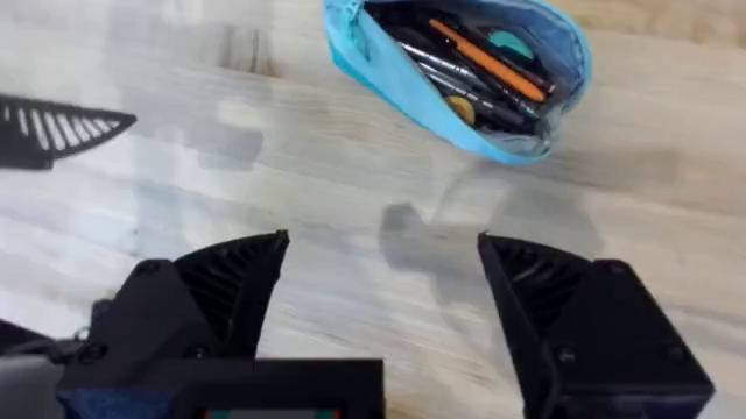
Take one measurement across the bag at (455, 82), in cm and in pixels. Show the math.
True span: about 19.8 cm
Edges: (358, 82), (588, 82)
Apparent span = 588 - 358 = 230 px
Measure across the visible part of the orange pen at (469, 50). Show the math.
True span: about 11.1 cm
Edges: (430, 24), (543, 99)
Apparent span = sqrt((543 - 430)^2 + (99 - 24)^2) = 136 px
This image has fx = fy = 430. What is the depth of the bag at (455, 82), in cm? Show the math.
Depth = focal length * true span / apparent span = 430 * 19.8 / 230 = 37.0 cm
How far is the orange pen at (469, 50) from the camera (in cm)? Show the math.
Depth = focal length * true span / apparent span = 430 * 11.1 / 136 = 35.1 cm
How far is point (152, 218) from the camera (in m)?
0.485
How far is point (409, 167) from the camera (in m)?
0.413
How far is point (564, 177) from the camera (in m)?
0.382
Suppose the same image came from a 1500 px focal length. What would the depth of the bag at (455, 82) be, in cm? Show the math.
Depth = focal length * true span / apparent span = 1500 * 19.8 / 230 = 129.1 cm
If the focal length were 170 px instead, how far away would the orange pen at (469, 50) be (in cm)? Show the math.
Depth = focal length * true span / apparent span = 170 * 11.1 / 136 = 13.9 cm
